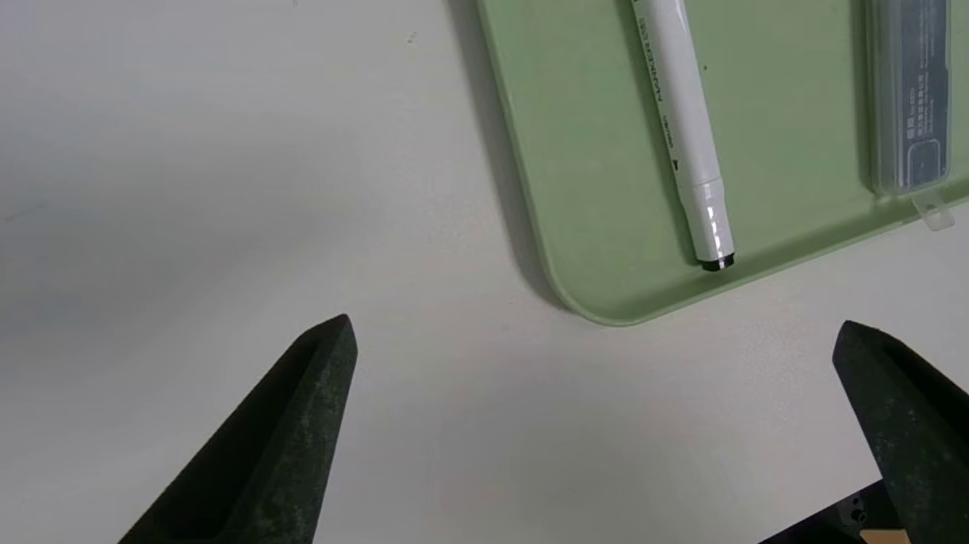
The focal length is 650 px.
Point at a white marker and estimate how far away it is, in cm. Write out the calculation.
Location: (710, 188)
Endpoints: (664, 138), (711, 127)
Size in the image = √((711 − 664)² + (138 − 127)²) = 48 px
Actual size ≈ 1.8 cm
Depth = focal length × actual size / size in the image = 650 × 1.8 / 48 = 24.4 cm
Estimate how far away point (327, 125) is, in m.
0.21
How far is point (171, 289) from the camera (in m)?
0.21
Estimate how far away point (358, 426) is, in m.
0.24
